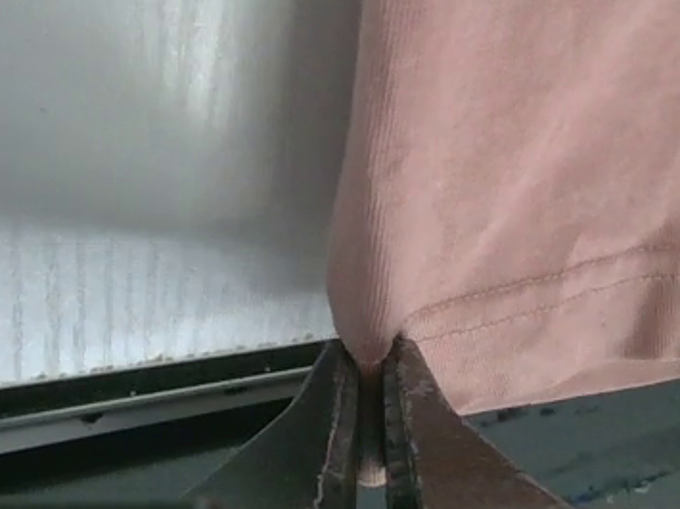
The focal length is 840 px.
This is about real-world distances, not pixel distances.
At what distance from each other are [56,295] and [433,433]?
0.075m

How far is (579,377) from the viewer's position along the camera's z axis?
196mm

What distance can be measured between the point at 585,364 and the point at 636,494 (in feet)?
0.443

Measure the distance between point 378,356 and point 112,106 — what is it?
0.056 meters

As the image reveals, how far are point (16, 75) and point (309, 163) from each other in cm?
5.2

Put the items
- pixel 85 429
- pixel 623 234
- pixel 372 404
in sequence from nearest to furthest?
pixel 372 404 < pixel 85 429 < pixel 623 234

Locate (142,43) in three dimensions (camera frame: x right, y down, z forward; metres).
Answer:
(-0.029, -0.031, 0.126)

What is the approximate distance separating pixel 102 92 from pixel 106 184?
16 millimetres

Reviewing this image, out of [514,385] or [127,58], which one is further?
[514,385]

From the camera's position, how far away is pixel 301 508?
75 millimetres

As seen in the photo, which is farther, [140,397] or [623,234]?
[623,234]

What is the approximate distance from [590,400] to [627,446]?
4.0 cm

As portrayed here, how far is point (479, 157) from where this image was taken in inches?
6.06

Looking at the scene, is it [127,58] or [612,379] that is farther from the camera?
[612,379]

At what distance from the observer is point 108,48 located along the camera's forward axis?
0.124m

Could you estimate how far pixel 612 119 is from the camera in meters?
0.172

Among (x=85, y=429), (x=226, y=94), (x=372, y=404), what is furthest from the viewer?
(x=85, y=429)

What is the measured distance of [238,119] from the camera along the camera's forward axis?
14.0 centimetres

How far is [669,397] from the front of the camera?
10.58 inches

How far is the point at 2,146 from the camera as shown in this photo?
0.409 ft

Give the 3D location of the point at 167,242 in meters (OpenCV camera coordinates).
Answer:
(-0.030, -0.002, 0.148)

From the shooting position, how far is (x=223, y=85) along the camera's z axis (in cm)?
13.6

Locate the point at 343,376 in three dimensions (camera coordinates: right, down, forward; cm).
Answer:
(0.0, 1.7, 11.9)
